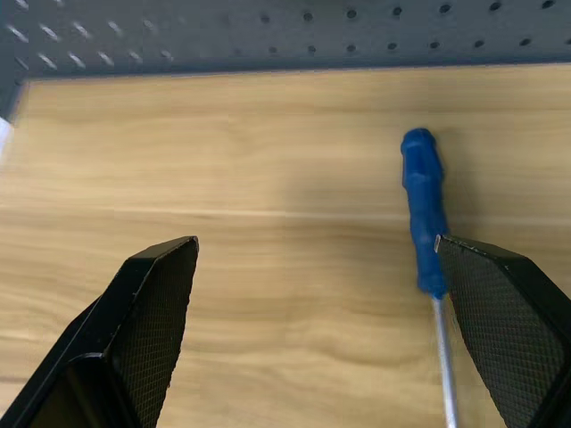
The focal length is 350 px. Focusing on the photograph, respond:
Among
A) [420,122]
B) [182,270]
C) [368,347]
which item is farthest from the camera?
[420,122]

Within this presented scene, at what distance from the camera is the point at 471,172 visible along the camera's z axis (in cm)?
19.1

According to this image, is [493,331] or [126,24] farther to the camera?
[126,24]

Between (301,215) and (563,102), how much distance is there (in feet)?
0.54

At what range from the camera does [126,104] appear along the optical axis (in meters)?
0.25

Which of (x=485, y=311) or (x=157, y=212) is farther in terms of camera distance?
(x=157, y=212)

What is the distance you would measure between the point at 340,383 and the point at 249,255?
8.1 centimetres

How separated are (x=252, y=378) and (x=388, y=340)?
71mm

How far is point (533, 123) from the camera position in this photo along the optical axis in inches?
7.72

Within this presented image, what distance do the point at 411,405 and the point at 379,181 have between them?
11.4 centimetres

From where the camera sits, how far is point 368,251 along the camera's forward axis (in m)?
0.19

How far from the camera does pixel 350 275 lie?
186 millimetres

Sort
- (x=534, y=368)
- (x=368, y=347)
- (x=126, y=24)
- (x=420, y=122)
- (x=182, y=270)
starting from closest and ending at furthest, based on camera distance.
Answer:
(x=534, y=368)
(x=182, y=270)
(x=368, y=347)
(x=420, y=122)
(x=126, y=24)

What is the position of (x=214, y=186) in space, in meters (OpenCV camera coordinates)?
(-0.044, -0.019, 0.219)

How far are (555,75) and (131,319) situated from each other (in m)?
0.26

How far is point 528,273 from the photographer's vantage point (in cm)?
7.1

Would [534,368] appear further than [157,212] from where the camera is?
No

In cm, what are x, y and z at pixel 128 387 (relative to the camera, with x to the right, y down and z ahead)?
(-2.7, 3.0, 6.0)

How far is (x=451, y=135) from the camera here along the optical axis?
7.91 inches

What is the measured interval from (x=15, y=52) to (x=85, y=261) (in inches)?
8.41

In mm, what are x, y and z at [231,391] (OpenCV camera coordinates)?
(-27, 89, 177)

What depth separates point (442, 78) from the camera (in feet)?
0.71

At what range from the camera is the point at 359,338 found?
17.5 centimetres
